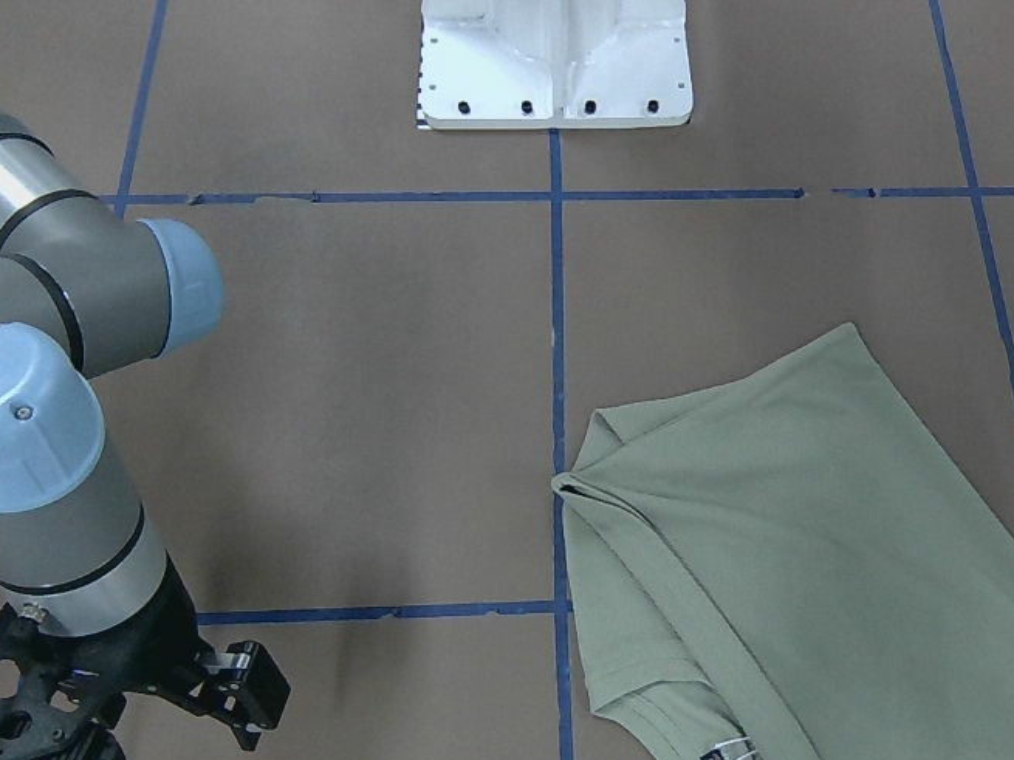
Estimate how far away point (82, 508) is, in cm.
47.8
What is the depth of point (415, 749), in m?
0.783
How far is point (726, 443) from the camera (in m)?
0.876
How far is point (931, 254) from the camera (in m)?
0.994
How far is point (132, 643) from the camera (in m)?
0.551
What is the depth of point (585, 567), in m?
0.839
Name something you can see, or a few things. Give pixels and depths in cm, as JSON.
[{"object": "white pedestal base", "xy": [536, 13], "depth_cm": 97.6}]
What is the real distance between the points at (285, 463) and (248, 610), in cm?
12.7
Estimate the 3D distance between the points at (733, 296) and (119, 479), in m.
0.591
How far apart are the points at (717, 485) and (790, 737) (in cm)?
20.8
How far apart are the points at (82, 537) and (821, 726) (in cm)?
52.5
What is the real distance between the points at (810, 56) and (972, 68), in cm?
16.6
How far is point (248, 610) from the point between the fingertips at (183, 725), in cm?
14.6
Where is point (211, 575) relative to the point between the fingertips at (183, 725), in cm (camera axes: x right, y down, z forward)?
-4.0, -8.2, 14.7
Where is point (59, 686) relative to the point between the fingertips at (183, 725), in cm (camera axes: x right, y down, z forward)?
0.8, -5.8, -16.3
